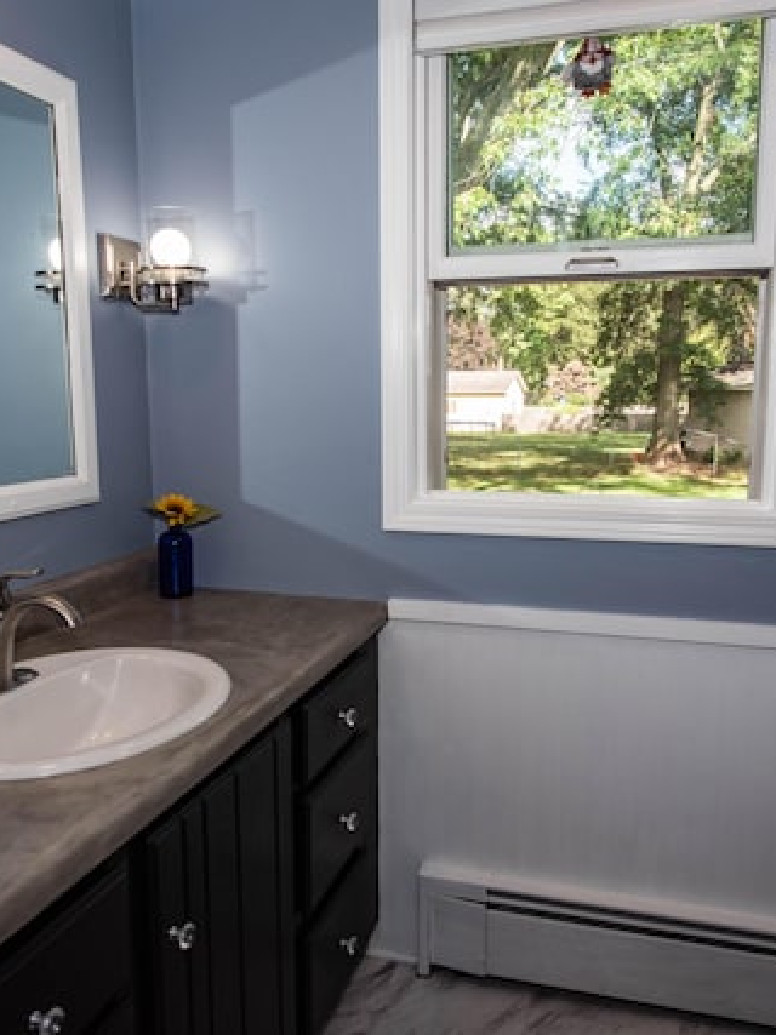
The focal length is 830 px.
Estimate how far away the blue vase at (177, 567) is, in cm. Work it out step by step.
Edges: (175, 526), (175, 598)
Physical span ~ 17.7 cm
Apparent span = 598 - 526 = 72 px
Depth = focal length * physical span / apparent span = 830 * 17.7 / 72 = 204.0 cm
